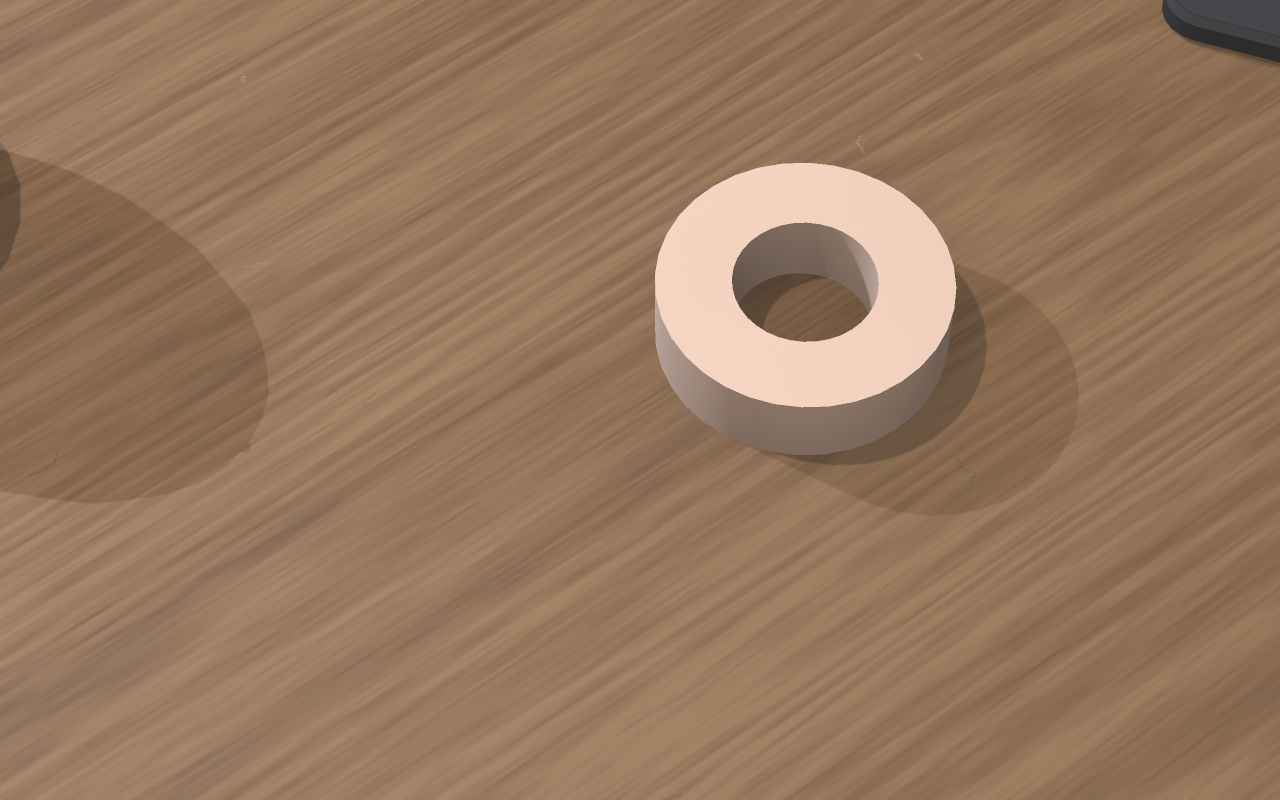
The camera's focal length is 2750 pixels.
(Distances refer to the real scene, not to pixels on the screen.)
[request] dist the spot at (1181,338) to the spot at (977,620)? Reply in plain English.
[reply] Approximately 8.7 cm.
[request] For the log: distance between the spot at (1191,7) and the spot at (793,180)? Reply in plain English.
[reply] They're about 11.5 cm apart.
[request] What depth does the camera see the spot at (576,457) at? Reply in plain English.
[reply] That's 59.6 cm.
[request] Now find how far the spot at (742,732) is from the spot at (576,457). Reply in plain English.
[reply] 7.5 cm or so.
